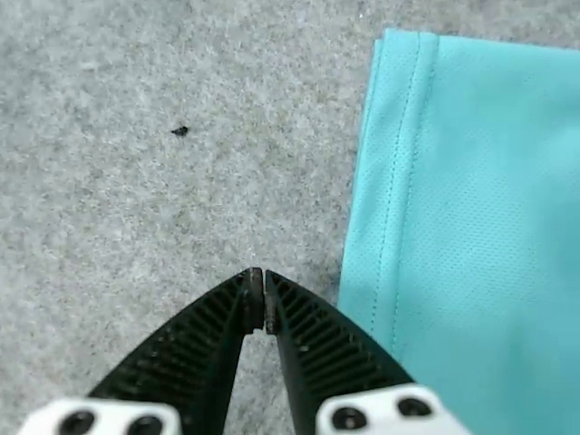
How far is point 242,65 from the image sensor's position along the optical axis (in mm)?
162

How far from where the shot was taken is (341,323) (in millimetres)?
99

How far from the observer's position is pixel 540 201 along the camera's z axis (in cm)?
14.0

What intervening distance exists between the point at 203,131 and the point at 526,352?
0.449 feet

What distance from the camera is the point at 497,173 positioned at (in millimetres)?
143

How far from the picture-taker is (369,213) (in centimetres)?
14.7

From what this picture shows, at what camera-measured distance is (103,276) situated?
0.160 metres

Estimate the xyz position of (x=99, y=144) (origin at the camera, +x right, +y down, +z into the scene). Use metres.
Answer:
(-0.072, -0.027, 0.166)

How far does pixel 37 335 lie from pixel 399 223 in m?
0.144

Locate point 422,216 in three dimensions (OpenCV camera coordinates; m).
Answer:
(0.051, 0.001, 0.145)

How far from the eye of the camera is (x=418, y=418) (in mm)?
73

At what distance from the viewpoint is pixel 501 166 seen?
0.470ft

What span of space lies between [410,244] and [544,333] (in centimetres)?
5.0

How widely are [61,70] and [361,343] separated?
0.161m

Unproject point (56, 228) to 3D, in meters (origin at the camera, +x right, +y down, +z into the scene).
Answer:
(-0.088, 0.006, 0.165)

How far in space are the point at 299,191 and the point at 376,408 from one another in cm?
9.0

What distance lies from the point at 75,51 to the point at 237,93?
0.073 m

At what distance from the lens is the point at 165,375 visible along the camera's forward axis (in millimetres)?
85
